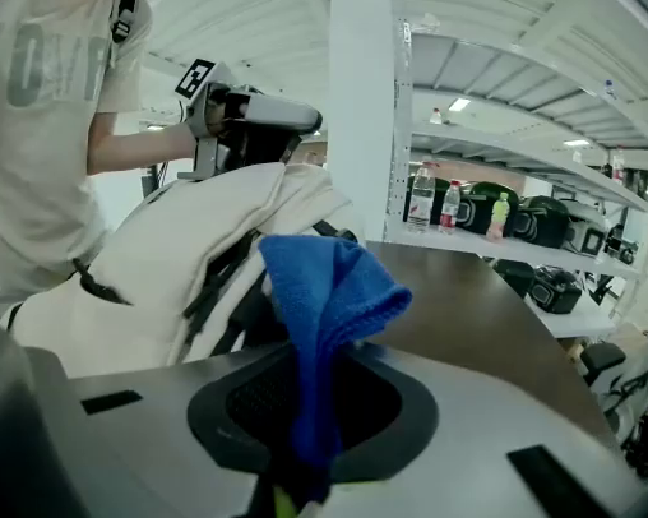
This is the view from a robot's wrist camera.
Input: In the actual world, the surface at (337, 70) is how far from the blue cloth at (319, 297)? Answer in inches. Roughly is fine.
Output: approx. 30 inches
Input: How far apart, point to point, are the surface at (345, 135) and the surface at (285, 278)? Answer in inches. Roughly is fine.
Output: approx. 25 inches
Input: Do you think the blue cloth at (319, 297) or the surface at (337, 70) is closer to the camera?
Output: the blue cloth at (319, 297)
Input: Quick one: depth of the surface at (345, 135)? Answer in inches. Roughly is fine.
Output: approx. 22 inches
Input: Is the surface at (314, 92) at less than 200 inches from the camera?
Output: yes
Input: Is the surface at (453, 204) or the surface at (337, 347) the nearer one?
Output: the surface at (337, 347)
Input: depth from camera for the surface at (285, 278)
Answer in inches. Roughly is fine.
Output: approx. 4 inches
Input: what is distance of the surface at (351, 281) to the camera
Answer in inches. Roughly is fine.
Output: approx. 4 inches
